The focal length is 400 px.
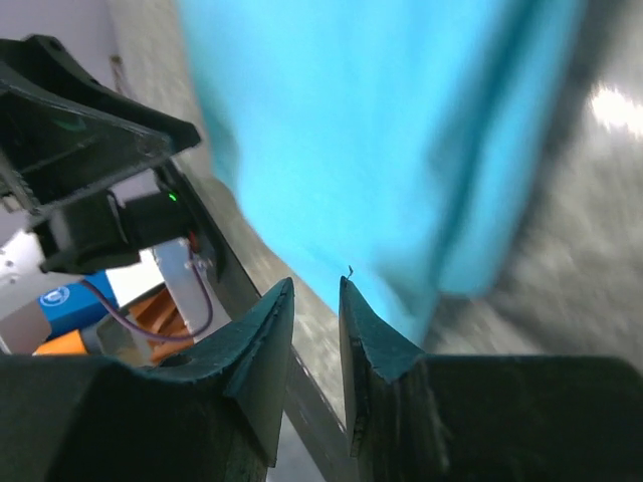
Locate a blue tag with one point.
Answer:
[55, 301]

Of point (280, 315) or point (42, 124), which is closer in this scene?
point (280, 315)

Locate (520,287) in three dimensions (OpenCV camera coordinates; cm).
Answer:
(6.3, 1.6, 12.9)

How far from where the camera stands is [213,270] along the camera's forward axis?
461 millimetres

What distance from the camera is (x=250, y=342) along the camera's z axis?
0.087m

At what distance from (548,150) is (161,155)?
0.639ft

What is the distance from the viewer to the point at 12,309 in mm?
421

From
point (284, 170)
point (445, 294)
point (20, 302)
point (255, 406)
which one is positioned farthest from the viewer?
point (20, 302)

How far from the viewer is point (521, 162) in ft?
0.336

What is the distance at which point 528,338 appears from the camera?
132mm

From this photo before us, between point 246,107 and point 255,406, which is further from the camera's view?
point 246,107

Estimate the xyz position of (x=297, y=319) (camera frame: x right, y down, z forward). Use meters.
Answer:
(-0.025, 0.063, 0.311)

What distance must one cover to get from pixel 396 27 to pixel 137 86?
1.710ft

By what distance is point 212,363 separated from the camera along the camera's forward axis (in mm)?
73

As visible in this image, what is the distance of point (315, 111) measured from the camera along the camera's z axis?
158mm

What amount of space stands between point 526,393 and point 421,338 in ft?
0.473

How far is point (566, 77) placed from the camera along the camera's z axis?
0.097 meters

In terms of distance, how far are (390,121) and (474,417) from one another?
104mm
